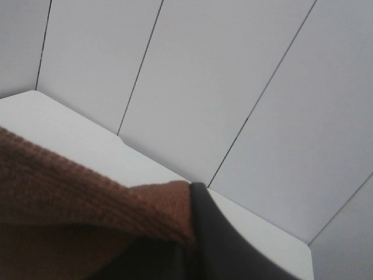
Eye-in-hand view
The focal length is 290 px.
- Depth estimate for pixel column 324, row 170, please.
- 68.8 centimetres.
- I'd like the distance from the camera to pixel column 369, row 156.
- 64.0 centimetres.
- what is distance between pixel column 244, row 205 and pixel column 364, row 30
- 49.8 centimetres.
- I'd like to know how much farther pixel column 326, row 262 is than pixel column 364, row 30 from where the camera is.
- 22.0 centimetres.
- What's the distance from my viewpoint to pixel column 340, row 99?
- 61.8 centimetres.
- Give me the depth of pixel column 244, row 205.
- 80.2 centimetres.
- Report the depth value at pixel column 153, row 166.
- 79.4 centimetres.
